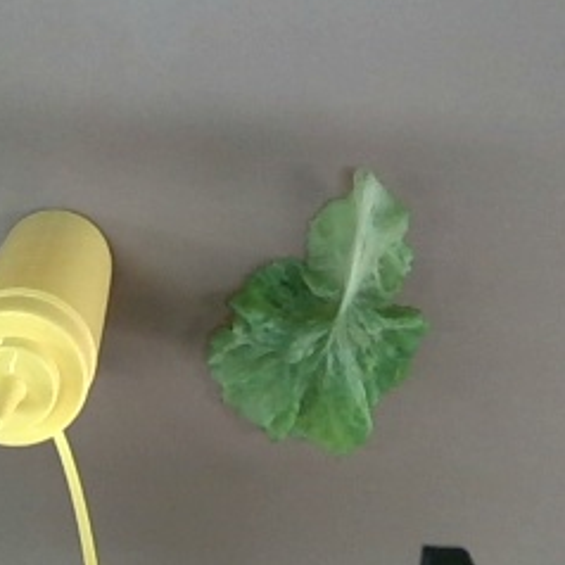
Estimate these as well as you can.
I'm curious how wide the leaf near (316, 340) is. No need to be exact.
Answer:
107 millimetres.
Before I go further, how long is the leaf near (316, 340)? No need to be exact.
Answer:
156 millimetres.
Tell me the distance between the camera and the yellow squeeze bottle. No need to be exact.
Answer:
375 millimetres.
